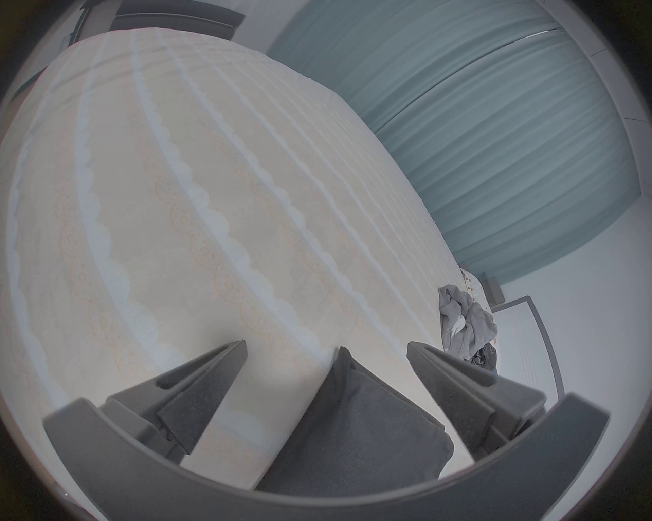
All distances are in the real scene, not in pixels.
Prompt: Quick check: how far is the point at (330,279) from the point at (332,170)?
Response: 20.3 centimetres

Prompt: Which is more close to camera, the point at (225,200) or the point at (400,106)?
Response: the point at (225,200)

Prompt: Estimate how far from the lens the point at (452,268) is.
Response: 79.4 centimetres

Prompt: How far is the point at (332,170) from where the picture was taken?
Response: 28.1 centimetres

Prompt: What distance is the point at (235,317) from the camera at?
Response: 10.4 centimetres

